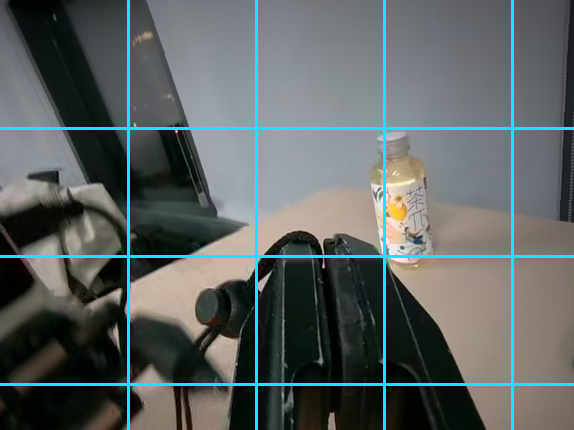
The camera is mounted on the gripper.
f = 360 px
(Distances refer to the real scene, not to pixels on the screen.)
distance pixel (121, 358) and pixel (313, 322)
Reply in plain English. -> distance from pixel (121, 358) to pixel (313, 322) is roughly 14.3 centimetres
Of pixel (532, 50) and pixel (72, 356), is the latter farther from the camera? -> No
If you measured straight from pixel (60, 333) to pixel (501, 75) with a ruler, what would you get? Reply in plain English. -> In the real scene, pixel (60, 333) and pixel (501, 75) are separated by 72.2 centimetres, point to point.
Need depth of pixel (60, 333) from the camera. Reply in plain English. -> The distance from the camera to pixel (60, 333) is 15.3 centimetres.
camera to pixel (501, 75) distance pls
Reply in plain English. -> The range from the camera to pixel (501, 75) is 62.1 centimetres.
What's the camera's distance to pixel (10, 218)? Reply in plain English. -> Relative to the camera, pixel (10, 218) sits at a depth of 16.3 centimetres.
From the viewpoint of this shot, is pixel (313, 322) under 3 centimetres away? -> No
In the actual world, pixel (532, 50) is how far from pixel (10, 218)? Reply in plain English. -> The direct distance between pixel (532, 50) and pixel (10, 218) works out to 71.4 centimetres.
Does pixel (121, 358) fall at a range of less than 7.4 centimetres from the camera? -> No
